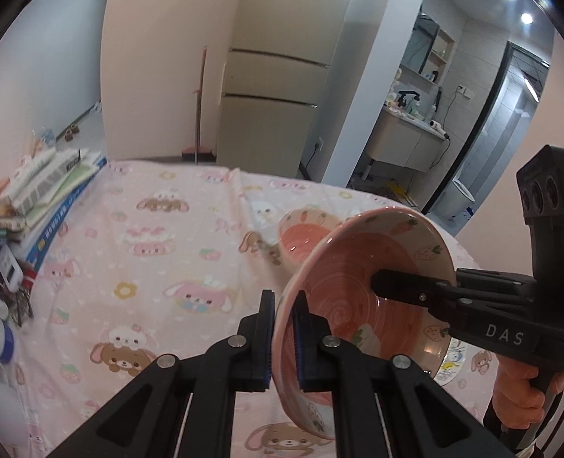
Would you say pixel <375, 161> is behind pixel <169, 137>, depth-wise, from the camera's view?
Yep

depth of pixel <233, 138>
1098 mm

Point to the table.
<140, 272>

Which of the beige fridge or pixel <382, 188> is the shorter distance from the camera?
The beige fridge

